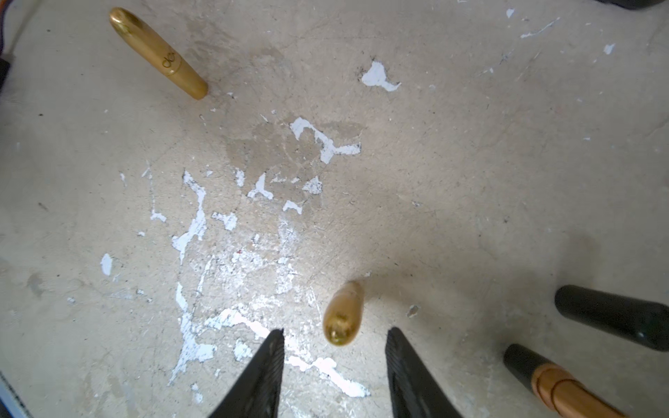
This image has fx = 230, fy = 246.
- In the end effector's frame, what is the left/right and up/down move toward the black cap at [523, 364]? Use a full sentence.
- In the gripper frame, pointing the fingers straight at the black cap at [523, 364] calls for a shift of 10.9 cm to the right and 4.7 cm down.
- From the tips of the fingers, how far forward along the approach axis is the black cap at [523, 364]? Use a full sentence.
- The forward distance from the fingertips along the gripper's pointing direction to the black cap at [523, 364] is 2.1 cm.
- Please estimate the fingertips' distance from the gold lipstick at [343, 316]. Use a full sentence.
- From the end effector fingertips to the gold lipstick at [343, 316] it is 1.1 cm.
